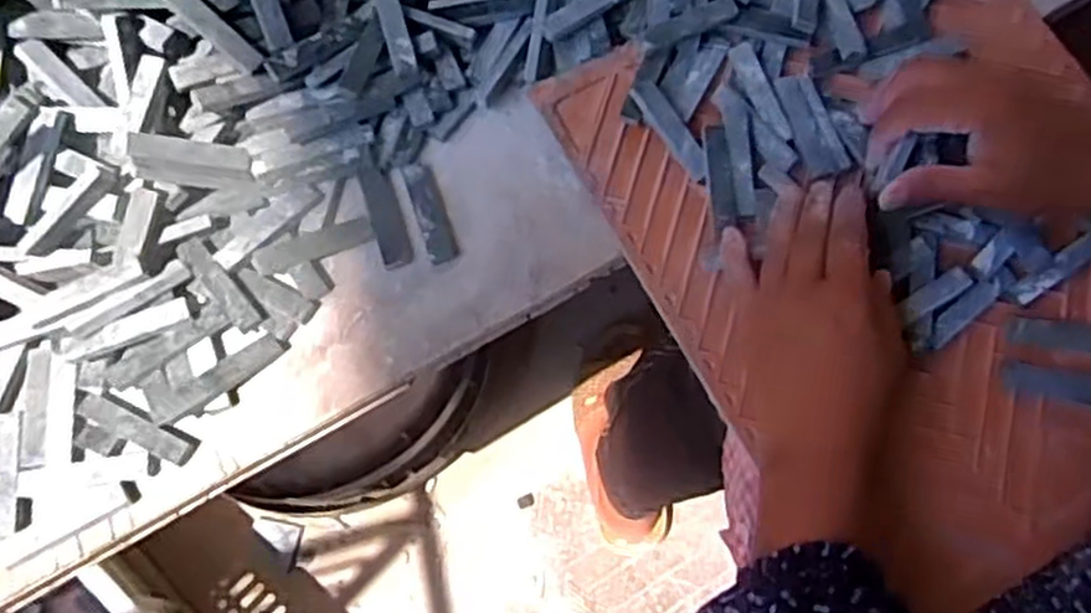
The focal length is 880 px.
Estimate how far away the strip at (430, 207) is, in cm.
50.2
